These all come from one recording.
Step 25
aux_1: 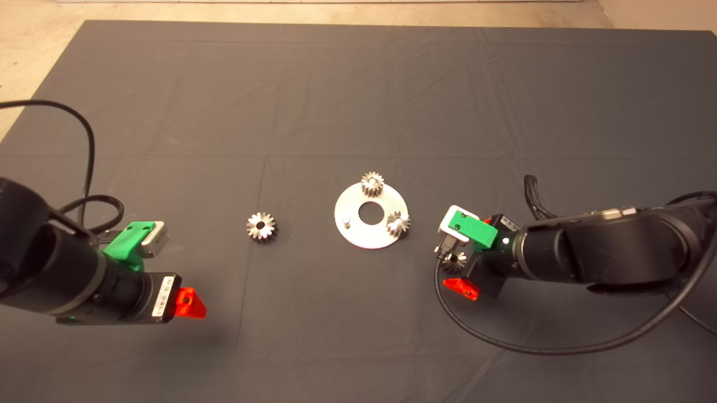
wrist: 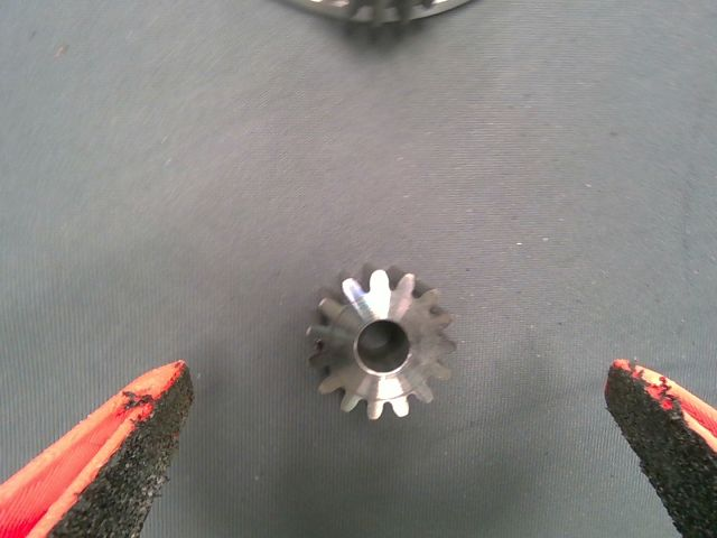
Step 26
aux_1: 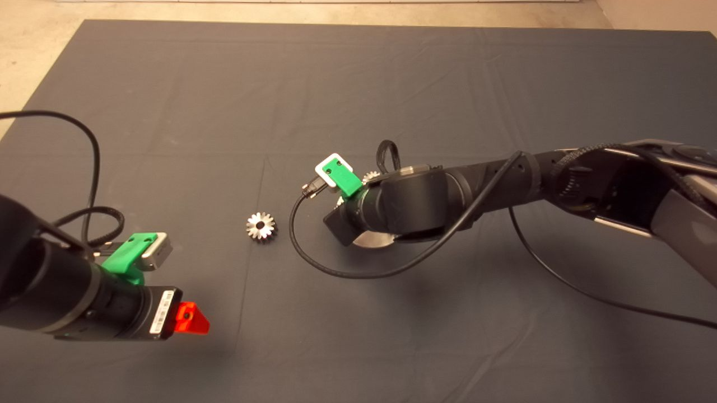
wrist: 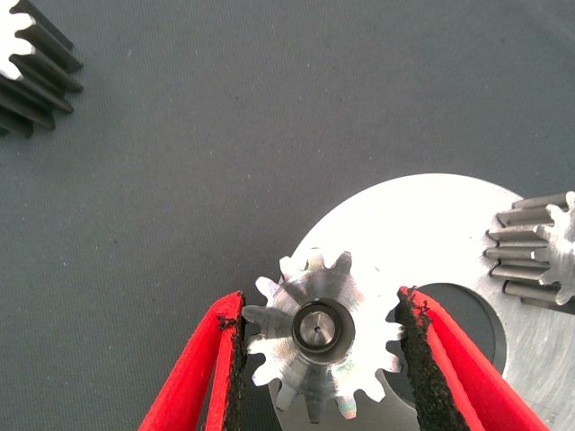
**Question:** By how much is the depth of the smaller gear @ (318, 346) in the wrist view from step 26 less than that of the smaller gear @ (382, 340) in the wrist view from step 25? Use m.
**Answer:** 0.045 m

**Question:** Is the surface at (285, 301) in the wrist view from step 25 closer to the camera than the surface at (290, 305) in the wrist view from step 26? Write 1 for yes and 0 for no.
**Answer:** 0

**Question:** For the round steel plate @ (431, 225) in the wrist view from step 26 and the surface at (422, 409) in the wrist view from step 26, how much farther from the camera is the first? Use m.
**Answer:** 0.064 m

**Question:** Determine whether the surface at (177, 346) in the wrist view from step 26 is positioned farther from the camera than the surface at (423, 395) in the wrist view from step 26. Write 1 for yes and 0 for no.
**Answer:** 1

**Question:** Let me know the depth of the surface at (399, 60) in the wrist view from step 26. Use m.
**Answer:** 0.155 m

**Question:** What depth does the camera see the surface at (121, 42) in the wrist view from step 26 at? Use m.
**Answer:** 0.149 m

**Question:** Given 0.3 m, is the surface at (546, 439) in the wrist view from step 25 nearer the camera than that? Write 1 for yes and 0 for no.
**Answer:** 1

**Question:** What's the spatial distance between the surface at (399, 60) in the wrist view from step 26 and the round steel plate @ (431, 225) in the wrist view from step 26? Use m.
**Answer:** 0.076 m

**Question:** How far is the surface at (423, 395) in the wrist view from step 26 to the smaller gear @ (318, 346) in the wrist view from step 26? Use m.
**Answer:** 0.025 m

